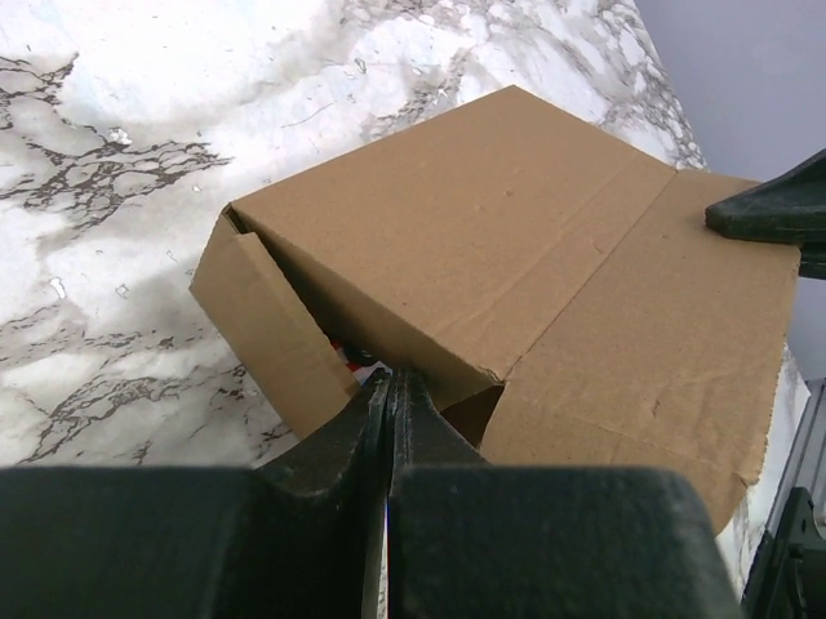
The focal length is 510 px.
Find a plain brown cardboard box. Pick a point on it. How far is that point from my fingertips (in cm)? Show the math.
Where the fingertips would meet: pixel (393, 379), depth ≈ 14.9 cm
Plain brown cardboard box: pixel (494, 245), depth ≈ 14.9 cm
Forward = object depth - fingertip depth = 14.9 - 14.9 = 0.0 cm
Right of the fingertips ≈ 3.0 cm
Down from the fingertips ≈ -3.9 cm
Distance = √(forward² + right² + down²) = √(0.0² + 3.0² + (-3.9)²) = 4.9 cm
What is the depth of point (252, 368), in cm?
17.4
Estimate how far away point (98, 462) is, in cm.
14.8
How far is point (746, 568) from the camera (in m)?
0.377
